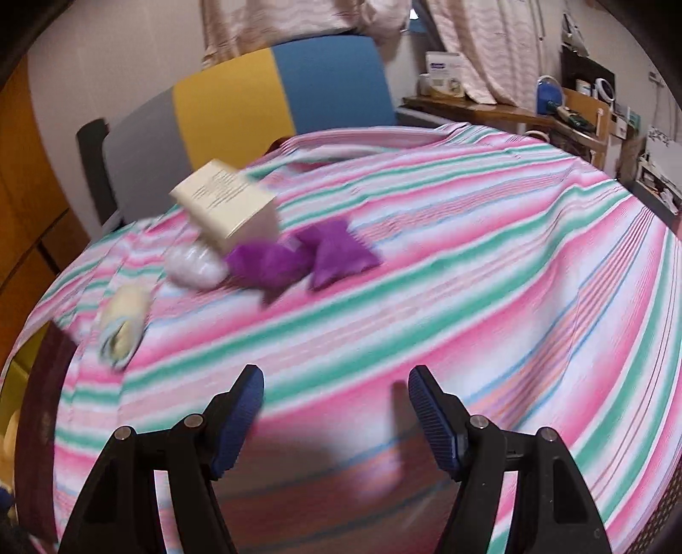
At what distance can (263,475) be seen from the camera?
0.105m

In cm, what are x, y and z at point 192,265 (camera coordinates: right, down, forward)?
(-11.9, -2.7, 19.4)

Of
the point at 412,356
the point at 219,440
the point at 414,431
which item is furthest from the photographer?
the point at 412,356

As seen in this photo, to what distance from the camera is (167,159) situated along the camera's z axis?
69.1cm

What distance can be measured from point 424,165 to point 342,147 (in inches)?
5.60

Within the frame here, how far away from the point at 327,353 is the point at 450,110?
39.76 inches

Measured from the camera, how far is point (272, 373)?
14.8 centimetres

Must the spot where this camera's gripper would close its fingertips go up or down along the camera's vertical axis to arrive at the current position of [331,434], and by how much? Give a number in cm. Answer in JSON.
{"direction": "down", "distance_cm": 3.2}

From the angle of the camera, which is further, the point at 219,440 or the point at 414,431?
the point at 414,431

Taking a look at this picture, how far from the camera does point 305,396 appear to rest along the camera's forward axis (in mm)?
135

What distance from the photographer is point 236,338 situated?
172mm

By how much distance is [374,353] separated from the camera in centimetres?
14.8

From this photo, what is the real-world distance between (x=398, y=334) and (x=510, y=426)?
0.280 ft

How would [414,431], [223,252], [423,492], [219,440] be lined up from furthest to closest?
[223,252] > [414,431] > [423,492] > [219,440]

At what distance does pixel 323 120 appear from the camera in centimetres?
73.8

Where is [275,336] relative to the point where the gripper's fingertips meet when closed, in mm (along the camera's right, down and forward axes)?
(-40, -11, 39)

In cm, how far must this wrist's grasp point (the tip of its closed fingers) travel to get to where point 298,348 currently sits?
3.9

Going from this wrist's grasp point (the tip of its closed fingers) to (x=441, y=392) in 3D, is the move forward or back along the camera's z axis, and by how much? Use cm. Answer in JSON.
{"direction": "back", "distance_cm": 4.1}

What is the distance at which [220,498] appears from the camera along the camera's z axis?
9.6cm

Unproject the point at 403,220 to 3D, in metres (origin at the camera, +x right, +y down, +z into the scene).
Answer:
(0.066, -0.073, 0.236)

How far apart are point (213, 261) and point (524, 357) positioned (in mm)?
232

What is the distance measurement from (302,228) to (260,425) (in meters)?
0.192

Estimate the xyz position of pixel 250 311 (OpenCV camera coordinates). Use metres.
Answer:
(-0.063, 0.010, 0.187)

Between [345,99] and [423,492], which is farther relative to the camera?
[345,99]

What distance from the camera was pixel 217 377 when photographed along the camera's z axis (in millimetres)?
151

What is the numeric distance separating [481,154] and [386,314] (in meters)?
0.382

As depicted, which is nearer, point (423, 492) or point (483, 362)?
point (423, 492)
